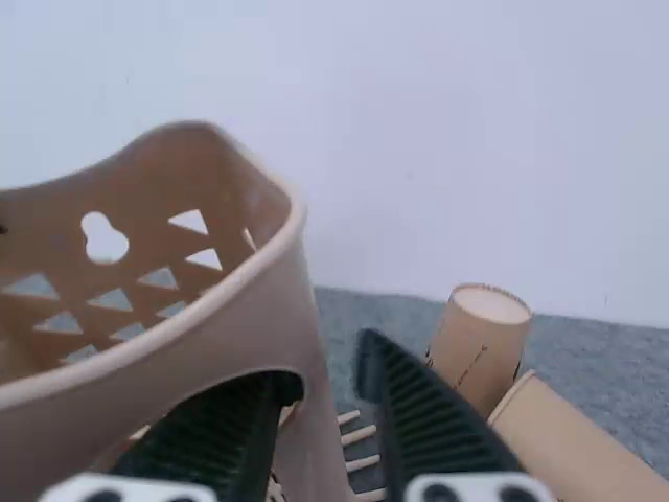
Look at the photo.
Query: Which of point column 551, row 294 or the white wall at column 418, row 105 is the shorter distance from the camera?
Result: white wall at column 418, row 105
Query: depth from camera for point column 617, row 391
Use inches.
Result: 16.1
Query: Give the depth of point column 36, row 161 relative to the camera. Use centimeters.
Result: 51.9
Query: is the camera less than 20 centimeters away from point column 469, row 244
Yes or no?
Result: No
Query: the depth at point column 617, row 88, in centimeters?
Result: 45.3
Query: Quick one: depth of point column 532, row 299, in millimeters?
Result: 548
